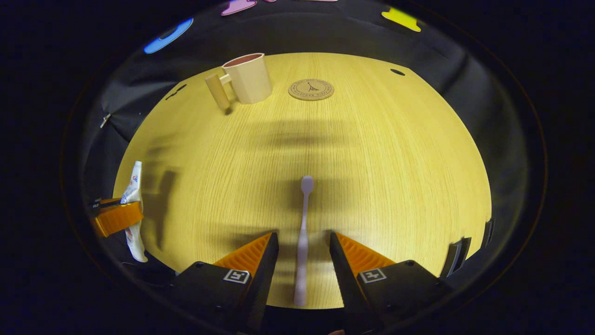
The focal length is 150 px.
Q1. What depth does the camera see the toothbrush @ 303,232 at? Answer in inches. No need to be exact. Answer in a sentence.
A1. Relative to the camera, the toothbrush @ 303,232 sits at a depth of 6in.

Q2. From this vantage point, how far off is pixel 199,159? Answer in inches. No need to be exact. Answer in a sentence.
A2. In camera coordinates, pixel 199,159 has a depth of 9in.

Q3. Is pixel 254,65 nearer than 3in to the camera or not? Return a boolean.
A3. false

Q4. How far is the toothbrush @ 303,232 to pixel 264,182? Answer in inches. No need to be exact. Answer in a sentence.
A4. The distance from the toothbrush @ 303,232 to pixel 264,182 is 4in.

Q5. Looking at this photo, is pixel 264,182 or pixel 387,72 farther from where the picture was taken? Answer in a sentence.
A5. From the camera's viewpoint, the farther of pixel 264,182 and pixel 387,72 is pixel 387,72.

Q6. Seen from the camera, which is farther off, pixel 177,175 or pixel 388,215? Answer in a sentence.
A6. Measured from the camera, the farther of pixel 177,175 and pixel 388,215 is pixel 177,175.

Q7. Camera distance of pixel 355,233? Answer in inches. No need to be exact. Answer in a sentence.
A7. Pixel 355,233 appears at a camera distance of 6in.

